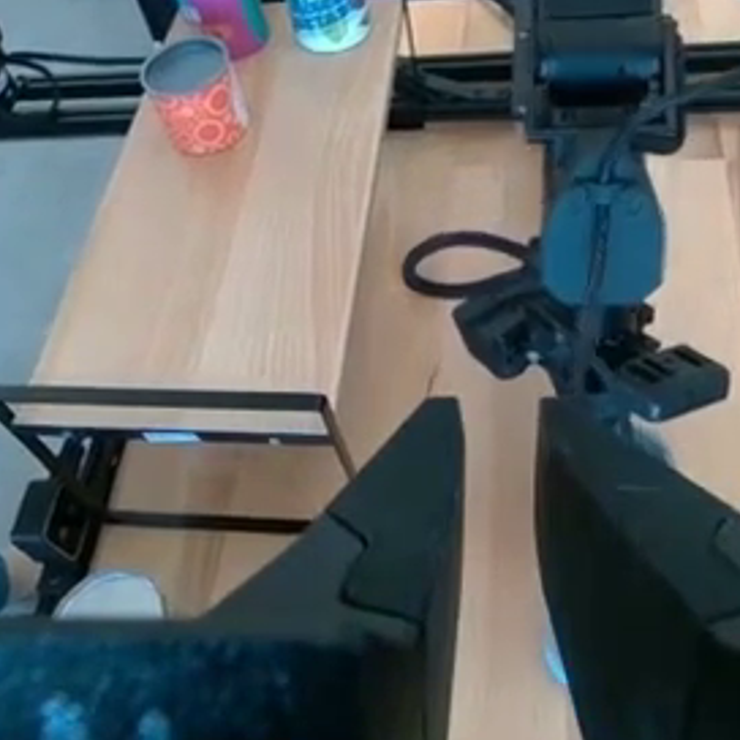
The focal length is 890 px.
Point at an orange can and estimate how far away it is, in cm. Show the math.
Position in the image: (191, 88)
Edge pixels: (176, 41), (212, 150)
Apparent size = sqrt((212 - 176)^2 + (150 - 41)^2) = 115 px
Actual size ≈ 8.2 cm
Distance from the camera = focal length * actual size / apparent size = 890 * 8.2 / 115 = 63.5 cm
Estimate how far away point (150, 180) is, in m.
0.637
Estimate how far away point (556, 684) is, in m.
0.537
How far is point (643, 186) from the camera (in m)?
0.429
